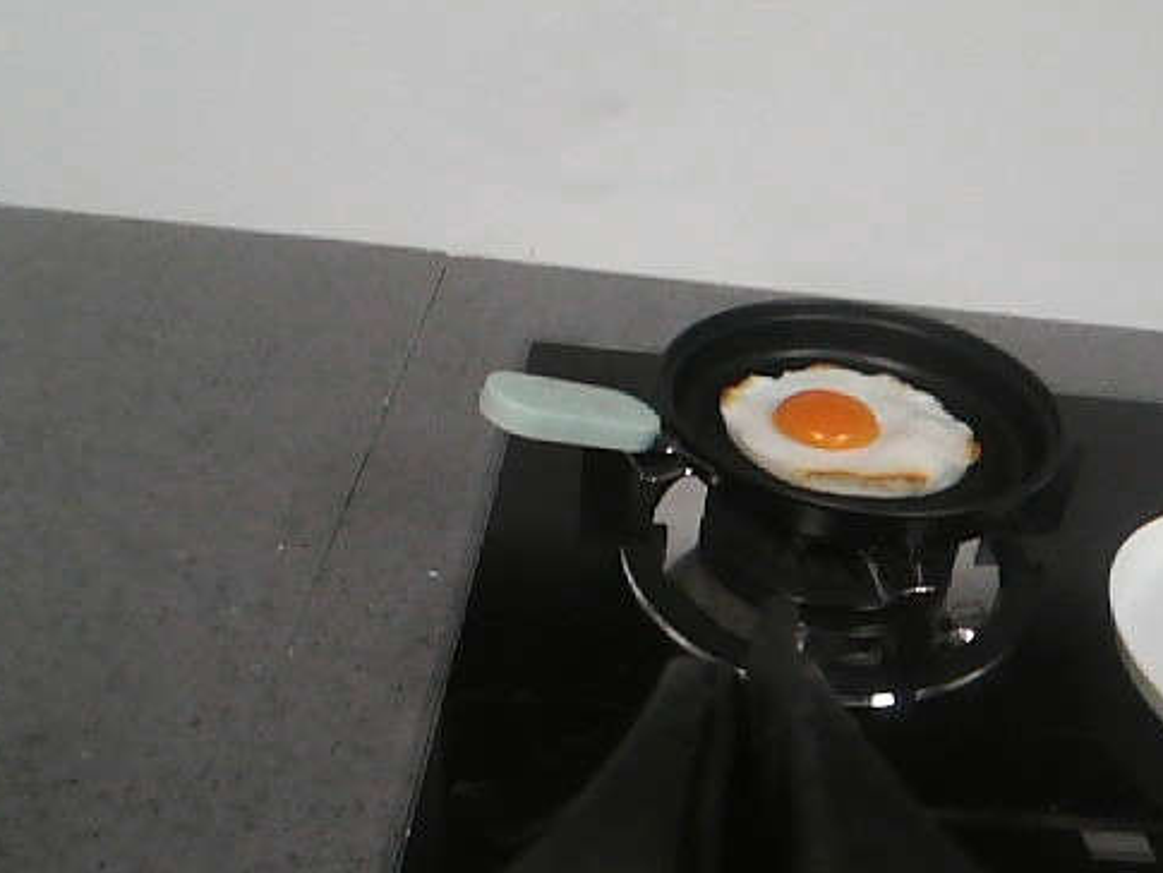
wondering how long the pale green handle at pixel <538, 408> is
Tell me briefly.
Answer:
Probably 2.5 inches.
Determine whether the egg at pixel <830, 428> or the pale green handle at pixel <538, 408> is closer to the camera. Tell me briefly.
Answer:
The pale green handle is nearer.
